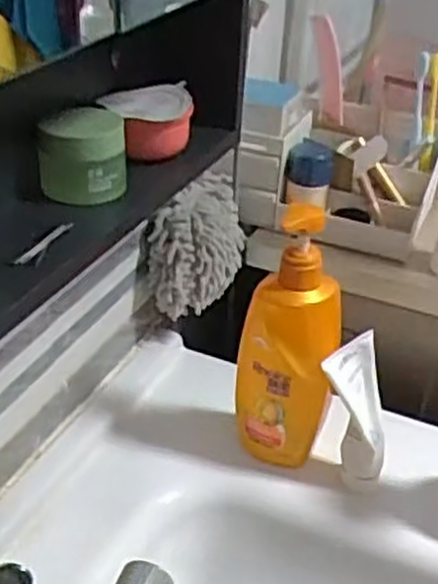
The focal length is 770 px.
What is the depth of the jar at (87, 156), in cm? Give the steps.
Endpoints: (81, 106), (81, 206)
Physical span ≈ 7.4 cm
Apparent span = 206 − 106 = 100 px
Distance from the camera = focal length × physical span / apparent span = 770 × 7.4 / 100 = 57.0 cm
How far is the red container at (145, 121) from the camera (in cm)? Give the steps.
Endpoints: (96, 102), (193, 102)
Physical span ≈ 7.9 cm
Apparent span = 193 − 96 = 97 px
Distance from the camera = focal length × physical span / apparent span = 770 × 7.9 / 97 = 62.7 cm
